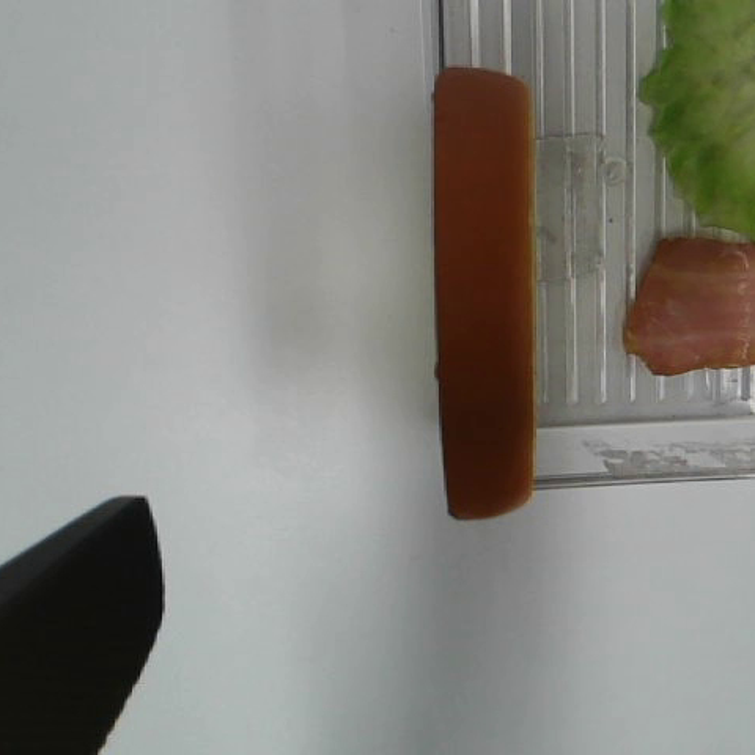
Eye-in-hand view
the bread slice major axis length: 90 millimetres
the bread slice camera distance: 146 millimetres
